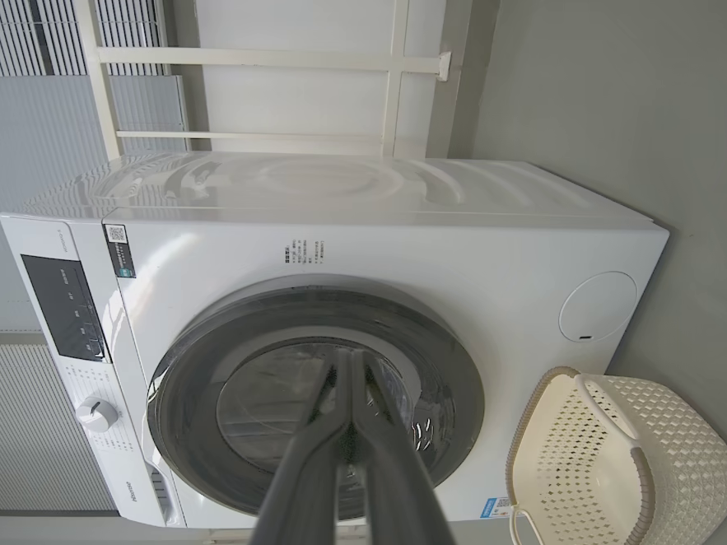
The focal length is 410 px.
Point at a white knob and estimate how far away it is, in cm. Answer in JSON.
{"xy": [95, 412], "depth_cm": 53.8}
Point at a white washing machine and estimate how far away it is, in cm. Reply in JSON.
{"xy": [216, 264], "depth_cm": 45.0}
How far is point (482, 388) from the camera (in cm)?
52.2
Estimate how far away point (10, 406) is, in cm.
143.6
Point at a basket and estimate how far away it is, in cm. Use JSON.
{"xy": [652, 482], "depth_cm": 33.4}
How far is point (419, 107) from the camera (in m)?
1.12
